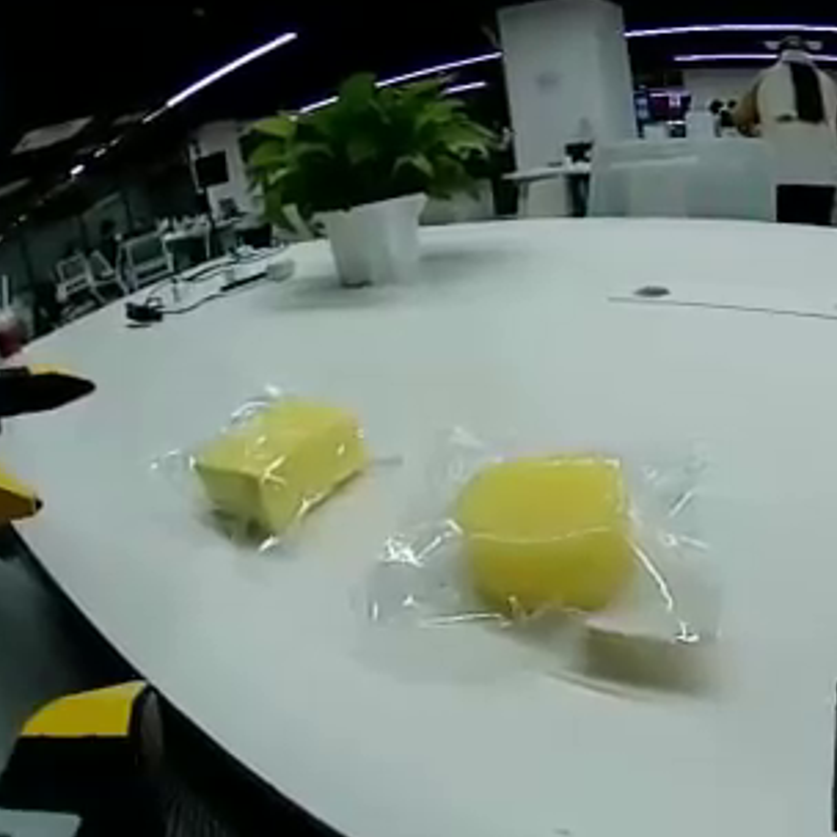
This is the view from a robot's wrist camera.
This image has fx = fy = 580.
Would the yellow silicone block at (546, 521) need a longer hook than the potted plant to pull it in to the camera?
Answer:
no
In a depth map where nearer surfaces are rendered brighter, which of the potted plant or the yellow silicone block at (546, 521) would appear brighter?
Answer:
the yellow silicone block
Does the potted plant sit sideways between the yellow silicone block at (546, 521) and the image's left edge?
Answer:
yes
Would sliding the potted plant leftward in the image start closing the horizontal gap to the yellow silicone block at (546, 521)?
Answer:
no
